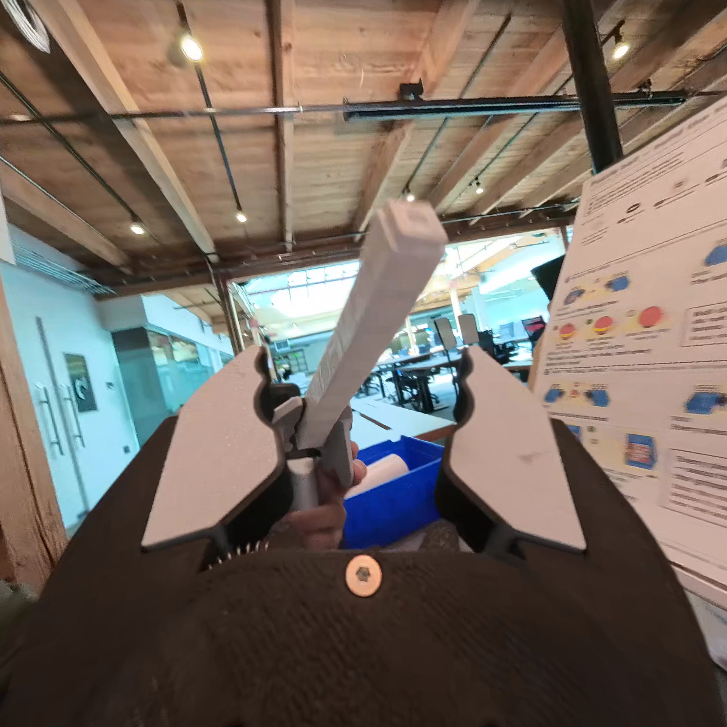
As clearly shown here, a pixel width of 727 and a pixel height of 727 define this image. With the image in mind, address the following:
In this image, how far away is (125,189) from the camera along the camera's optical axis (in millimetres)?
3371

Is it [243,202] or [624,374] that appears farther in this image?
[243,202]

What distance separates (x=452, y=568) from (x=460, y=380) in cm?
7.3

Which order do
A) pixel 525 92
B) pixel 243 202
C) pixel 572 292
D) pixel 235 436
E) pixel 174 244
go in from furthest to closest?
pixel 174 244 → pixel 243 202 → pixel 525 92 → pixel 572 292 → pixel 235 436

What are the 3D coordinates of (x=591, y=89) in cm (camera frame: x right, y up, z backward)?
(44.4, 53.4, -59.5)

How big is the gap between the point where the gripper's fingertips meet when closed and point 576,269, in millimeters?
380

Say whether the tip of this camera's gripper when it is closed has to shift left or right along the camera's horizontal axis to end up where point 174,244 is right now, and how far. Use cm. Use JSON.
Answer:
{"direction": "left", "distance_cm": 289.8}

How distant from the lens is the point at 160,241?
179.20 inches

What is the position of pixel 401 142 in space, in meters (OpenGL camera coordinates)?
(0.403, 2.362, -3.261)

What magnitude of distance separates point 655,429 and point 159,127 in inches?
152.92

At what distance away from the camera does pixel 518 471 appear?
7.2 centimetres

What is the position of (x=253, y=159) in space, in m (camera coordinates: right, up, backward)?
(-1.226, 2.268, -3.399)

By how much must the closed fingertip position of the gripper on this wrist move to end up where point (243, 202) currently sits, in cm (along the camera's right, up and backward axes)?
(-161.8, 216.2, -397.3)

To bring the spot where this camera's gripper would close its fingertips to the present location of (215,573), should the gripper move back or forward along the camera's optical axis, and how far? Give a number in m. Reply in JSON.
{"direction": "back", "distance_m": 0.094}

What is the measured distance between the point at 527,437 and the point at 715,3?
16.725 feet

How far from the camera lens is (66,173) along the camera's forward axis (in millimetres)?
2996

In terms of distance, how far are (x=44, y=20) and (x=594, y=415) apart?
299.6 centimetres

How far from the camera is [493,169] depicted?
4850 millimetres

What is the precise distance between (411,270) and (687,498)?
29.0 centimetres

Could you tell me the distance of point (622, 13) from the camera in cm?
274.5

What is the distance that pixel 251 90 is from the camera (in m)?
2.595

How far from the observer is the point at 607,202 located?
0.385 meters

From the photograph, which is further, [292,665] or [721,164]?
[721,164]

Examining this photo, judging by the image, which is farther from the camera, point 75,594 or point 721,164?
point 721,164

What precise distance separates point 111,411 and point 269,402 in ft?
18.878

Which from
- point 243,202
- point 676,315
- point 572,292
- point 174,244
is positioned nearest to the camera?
point 676,315

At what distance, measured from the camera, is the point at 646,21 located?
2.873 m
